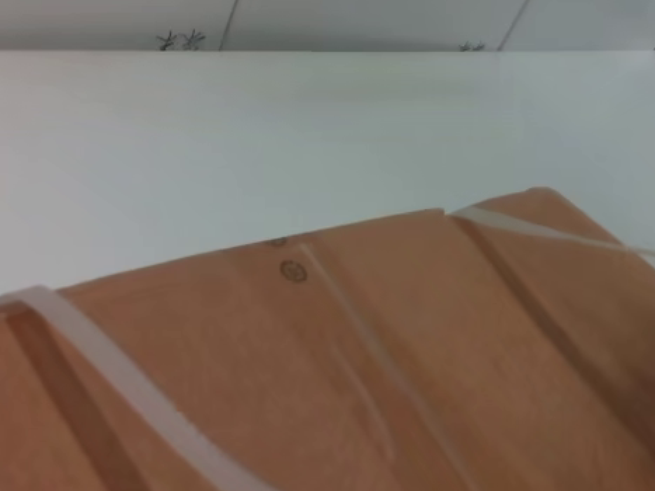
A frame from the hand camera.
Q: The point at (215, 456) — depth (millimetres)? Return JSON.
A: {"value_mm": 424}
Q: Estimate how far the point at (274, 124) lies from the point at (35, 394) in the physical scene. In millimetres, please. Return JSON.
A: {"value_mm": 372}
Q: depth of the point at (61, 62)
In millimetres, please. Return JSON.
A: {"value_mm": 687}
